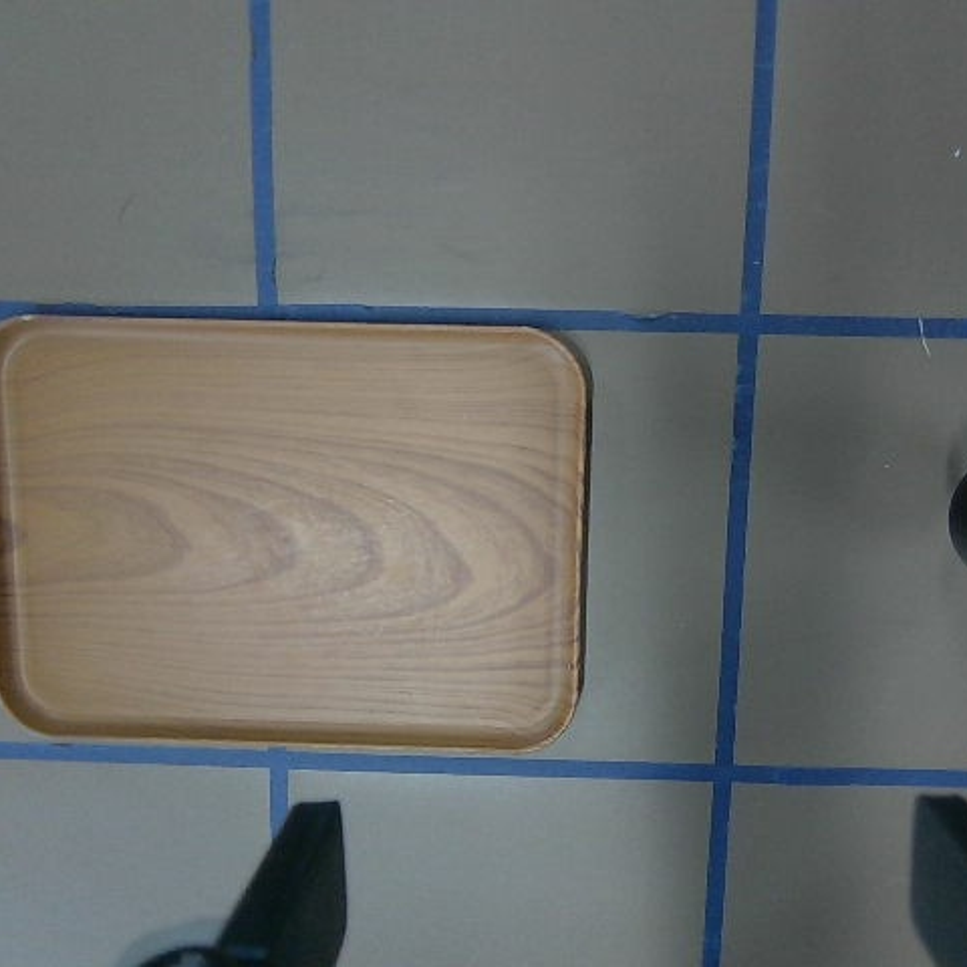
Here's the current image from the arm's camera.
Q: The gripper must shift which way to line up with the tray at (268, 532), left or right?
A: Left.
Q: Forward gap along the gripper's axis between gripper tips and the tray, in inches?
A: Around 13 inches.
